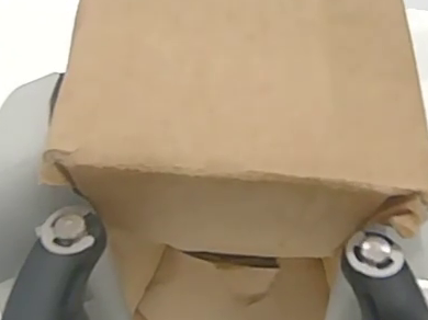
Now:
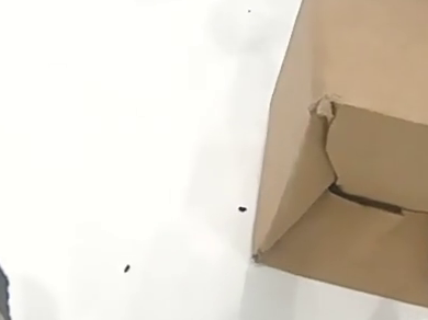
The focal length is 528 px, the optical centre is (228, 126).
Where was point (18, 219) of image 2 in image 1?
out of view
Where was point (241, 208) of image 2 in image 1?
out of view
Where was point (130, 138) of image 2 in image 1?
out of view
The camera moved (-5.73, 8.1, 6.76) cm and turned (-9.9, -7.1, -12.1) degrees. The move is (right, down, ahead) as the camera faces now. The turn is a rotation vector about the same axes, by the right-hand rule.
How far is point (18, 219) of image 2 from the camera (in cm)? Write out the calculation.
In image 1: out of view, so can't triangulate
Depth ~ 19.2 cm
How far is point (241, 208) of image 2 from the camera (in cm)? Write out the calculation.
In image 1: out of view, so can't triangulate
Depth ~ 20.8 cm
